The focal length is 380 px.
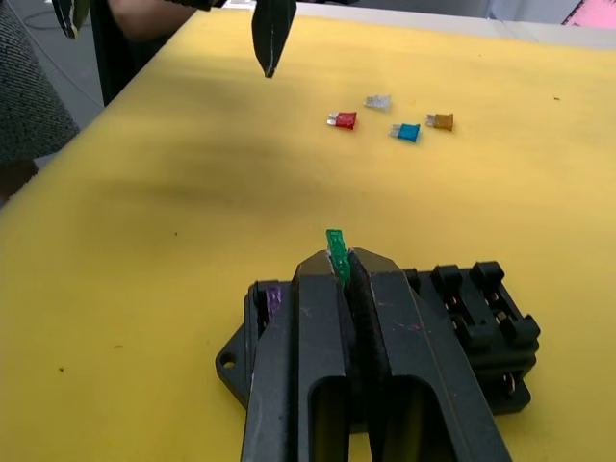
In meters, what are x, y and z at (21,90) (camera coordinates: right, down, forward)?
(-0.478, -0.219, 0.618)

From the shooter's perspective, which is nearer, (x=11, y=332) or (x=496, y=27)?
(x=11, y=332)

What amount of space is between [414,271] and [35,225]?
17.9cm

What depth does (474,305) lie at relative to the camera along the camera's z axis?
0.135 metres

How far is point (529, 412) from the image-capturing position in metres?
0.132

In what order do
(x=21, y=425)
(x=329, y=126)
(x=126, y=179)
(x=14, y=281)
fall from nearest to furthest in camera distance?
(x=21, y=425) → (x=14, y=281) → (x=126, y=179) → (x=329, y=126)

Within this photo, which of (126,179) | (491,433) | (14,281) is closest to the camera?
(491,433)

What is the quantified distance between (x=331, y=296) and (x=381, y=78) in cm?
30.5

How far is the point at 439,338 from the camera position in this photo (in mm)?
67

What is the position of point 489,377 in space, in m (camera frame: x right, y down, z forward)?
(0.062, 0.054, 0.131)

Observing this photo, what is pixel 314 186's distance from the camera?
0.219 metres

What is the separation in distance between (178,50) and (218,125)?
0.147 m

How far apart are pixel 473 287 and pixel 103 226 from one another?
0.556ft

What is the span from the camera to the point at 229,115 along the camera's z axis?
27.3 centimetres

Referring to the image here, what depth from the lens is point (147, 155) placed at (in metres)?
0.231

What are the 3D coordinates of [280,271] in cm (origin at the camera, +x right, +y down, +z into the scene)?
(-1.3, 2.1, 17.0)

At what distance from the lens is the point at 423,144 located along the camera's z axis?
26.1 cm

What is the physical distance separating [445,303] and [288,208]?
9.6 cm

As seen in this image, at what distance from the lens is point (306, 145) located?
0.250 meters

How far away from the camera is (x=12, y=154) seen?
0.661 m

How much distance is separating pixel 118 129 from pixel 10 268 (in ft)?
0.398

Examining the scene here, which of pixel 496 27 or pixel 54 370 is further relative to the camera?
pixel 496 27

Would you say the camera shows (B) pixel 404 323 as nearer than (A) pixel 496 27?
Yes
